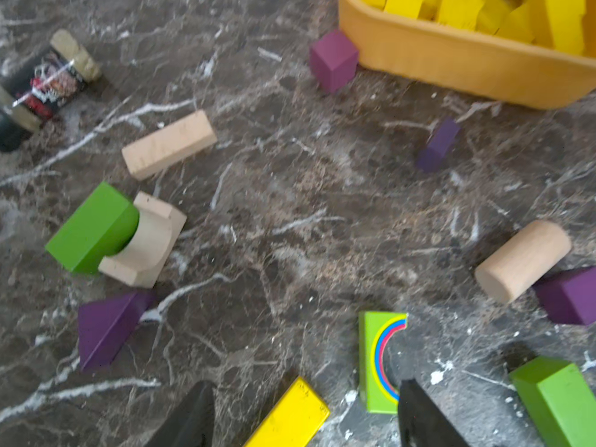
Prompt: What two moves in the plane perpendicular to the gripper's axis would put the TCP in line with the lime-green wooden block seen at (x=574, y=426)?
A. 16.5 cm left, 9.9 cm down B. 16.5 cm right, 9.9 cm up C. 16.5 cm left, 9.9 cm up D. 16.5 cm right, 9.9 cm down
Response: D. 16.5 cm right, 9.9 cm down

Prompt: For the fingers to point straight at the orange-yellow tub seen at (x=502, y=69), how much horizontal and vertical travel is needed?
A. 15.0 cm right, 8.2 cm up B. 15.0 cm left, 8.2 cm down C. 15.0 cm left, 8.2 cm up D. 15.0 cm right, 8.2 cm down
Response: A. 15.0 cm right, 8.2 cm up

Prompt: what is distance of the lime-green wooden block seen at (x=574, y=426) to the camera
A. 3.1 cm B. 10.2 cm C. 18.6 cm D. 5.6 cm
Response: C. 18.6 cm

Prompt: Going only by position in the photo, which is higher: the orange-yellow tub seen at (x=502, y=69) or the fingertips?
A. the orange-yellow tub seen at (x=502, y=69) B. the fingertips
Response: A. the orange-yellow tub seen at (x=502, y=69)

